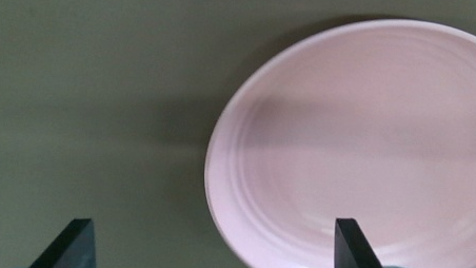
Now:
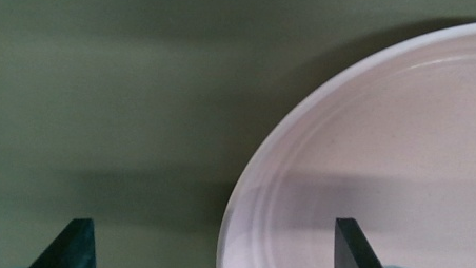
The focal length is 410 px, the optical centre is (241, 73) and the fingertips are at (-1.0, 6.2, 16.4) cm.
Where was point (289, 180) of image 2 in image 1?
[267, 105]
